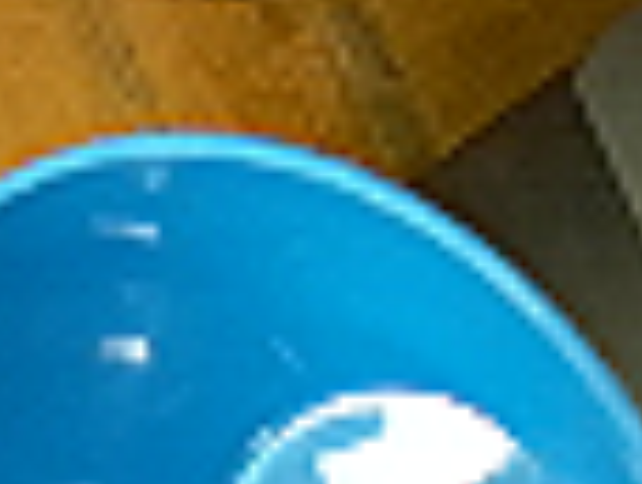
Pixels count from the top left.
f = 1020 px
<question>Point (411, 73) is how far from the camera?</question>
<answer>About 919 mm from the camera.</answer>
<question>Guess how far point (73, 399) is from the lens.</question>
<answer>Estimated at 194 mm.</answer>
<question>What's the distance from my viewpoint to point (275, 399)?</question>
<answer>Looks like 199 mm.</answer>
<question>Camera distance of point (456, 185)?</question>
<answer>Approximately 602 mm.</answer>
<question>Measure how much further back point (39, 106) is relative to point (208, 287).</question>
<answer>The gap is 1093 mm.</answer>
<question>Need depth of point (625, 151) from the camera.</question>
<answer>The depth is 496 mm.</answer>
